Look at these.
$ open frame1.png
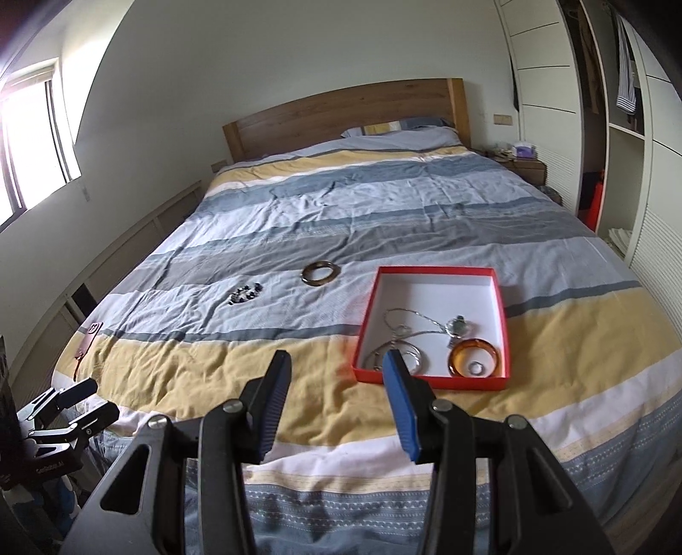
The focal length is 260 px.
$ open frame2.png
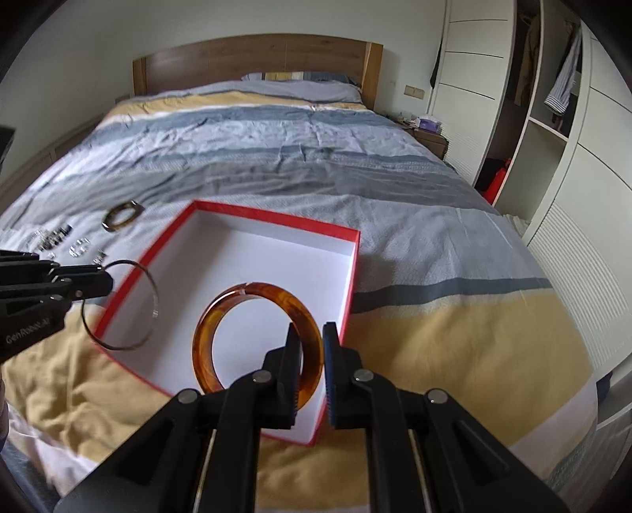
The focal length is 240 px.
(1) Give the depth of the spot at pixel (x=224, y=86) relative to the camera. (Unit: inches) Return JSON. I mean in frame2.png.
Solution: {"value_in": 42.3}
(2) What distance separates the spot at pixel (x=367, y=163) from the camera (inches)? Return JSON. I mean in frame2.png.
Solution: {"value_in": 19.8}
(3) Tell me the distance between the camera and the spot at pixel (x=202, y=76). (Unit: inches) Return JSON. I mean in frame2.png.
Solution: {"value_in": 46.5}
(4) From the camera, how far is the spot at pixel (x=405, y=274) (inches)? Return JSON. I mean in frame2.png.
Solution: {"value_in": 10.1}
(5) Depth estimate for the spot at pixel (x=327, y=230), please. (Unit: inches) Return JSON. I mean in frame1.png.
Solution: {"value_in": 28.3}
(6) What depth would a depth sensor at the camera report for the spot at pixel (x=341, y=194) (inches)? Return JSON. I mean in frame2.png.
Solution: {"value_in": 14.6}
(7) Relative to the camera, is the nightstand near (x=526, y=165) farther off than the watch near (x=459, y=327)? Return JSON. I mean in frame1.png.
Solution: {"value": true}
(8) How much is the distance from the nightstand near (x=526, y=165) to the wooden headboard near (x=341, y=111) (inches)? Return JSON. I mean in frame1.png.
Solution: {"value_in": 53.3}
